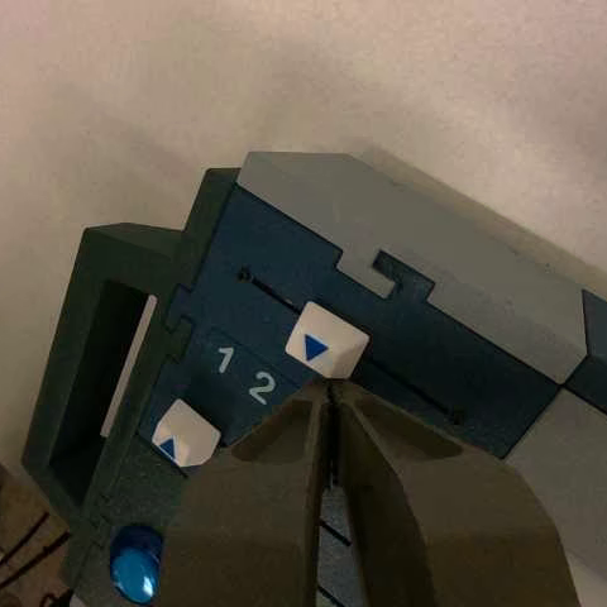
Input: Before I do anything, I need to know how wide the top slider at (326, 343) is.
Output: 20 millimeters
Input: Depth reading at the twin white slider knob at (185, 434)?
Output: 173 millimeters
Input: Find the real distance, not the image one, between the twin white slider knob at (185, 434) and the top slider at (326, 343).
Output: 62 millimeters
